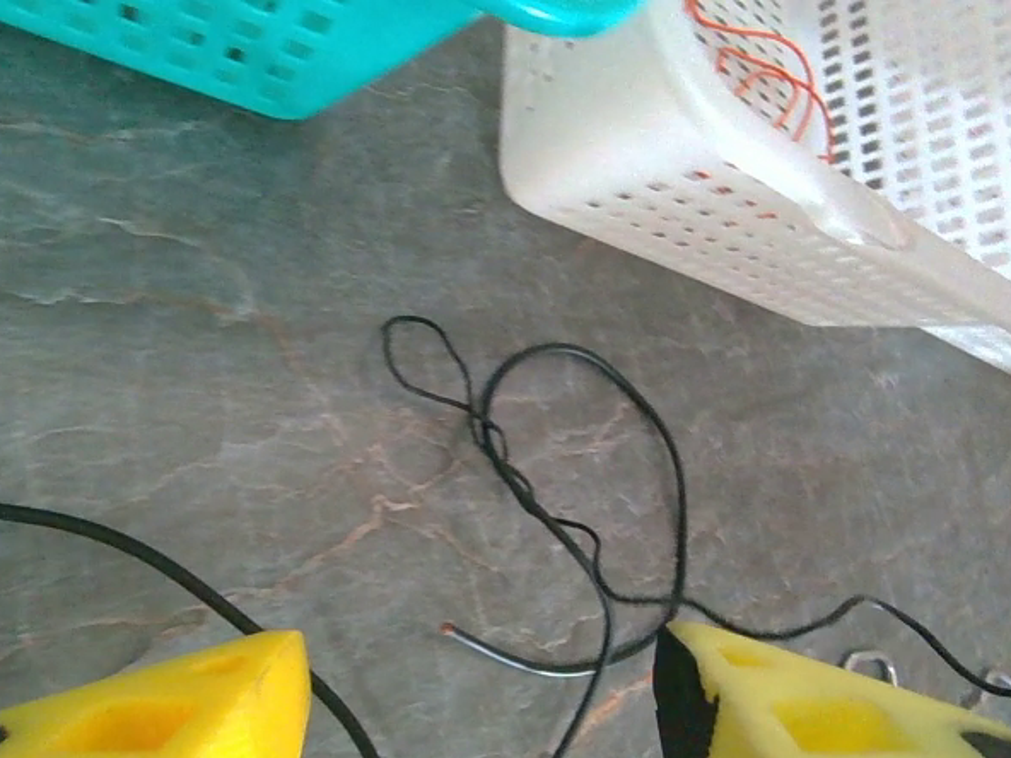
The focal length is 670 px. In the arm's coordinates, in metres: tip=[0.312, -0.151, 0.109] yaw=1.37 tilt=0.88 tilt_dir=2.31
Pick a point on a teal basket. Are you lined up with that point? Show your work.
Teal basket: pixel (277, 58)
Where the gripper would land if lowered vertically: (264, 617)
Gap right in the picture ≈ -0.019 m
Gap up in the picture ≈ 0.125 m
Picture right, in the arm's axes = (cos(yaw), sin(yaw)) = (cos(1.37), sin(1.37)) = (0.199, 0.980)
Picture up, in the arm's axes = (-sin(yaw), cos(yaw)) = (-0.980, 0.199)
Move = gap right × picture right + gap up × picture up = -0.019 × (0.199, 0.980) + 0.125 × (-0.980, 0.199) = (-0.126, 0.006) m
Target = tip + move = (0.312, -0.151) + (-0.126, 0.006) = (0.186, -0.145) m
Length of the move = √((-0.126)² + 0.006²) = 0.126 m
Lined up (within 0.02 m)? 0.126 ≥ 0.02, so no
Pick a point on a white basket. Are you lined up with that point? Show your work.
White basket: pixel (634, 145)
Where the gripper would land if lowered vertically: (264, 617)
Gap right in the picture ≈ 0.065 m
Gap up in the picture ≈ 0.117 m
Picture right, in the arm's axes = (cos(yaw), sin(yaw)) = (cos(1.37), sin(1.37)) = (0.199, 0.980)
Picture up, in the arm's axes = (-sin(yaw), cos(yaw)) = (-0.980, 0.199)
Move = gap right × picture right + gap up × picture up = 0.065 × (0.199, 0.980) + 0.117 × (-0.980, 0.199) = (-0.102, 0.087) m
Target = tip + move = (0.312, -0.151) + (-0.102, 0.087) = (0.210, -0.064) m
Length of the move = √((-0.102)² + 0.087²) = 0.134 m
Lined up (within 0.02 m)? 0.134 ≥ 0.02, so no
